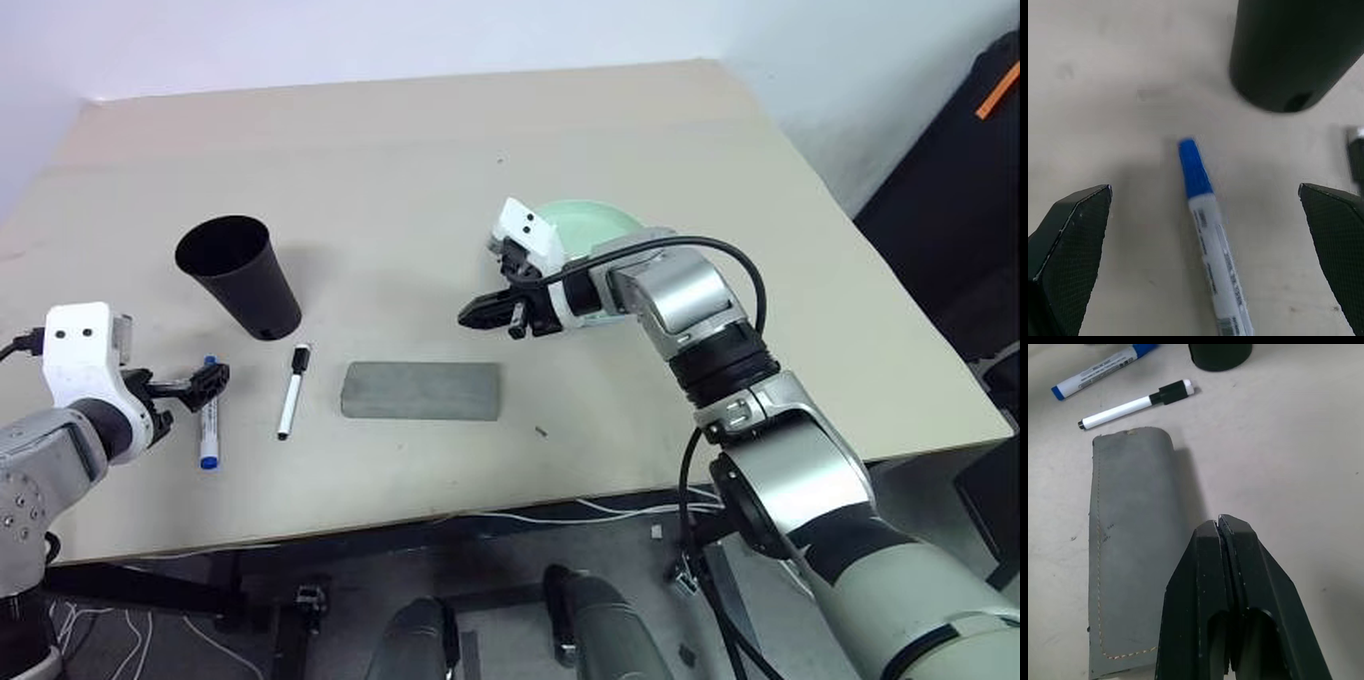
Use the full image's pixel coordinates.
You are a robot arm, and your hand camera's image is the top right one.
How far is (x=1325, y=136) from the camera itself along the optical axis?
0.167 meters

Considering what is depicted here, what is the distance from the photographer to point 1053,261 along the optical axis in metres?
0.059

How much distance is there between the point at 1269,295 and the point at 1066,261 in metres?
0.100

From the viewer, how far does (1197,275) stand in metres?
0.132

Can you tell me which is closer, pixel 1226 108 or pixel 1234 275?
pixel 1234 275

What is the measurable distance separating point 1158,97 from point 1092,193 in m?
0.098

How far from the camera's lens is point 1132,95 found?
16.6 centimetres

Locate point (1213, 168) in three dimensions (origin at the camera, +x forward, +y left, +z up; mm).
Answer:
(153, -10, 0)

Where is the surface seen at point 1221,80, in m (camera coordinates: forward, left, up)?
(0.175, -0.016, 0.054)

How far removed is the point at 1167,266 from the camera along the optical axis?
0.430 ft

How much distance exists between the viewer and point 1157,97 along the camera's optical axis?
0.167m

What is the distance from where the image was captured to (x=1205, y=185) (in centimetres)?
13.5

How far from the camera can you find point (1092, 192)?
85 mm

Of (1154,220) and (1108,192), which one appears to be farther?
(1154,220)

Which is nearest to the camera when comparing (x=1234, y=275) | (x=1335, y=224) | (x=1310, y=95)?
(x=1335, y=224)

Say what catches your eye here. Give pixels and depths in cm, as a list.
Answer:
- blue-capped marker [1209, 238]: 12.8 cm

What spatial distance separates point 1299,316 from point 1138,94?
0.144 meters
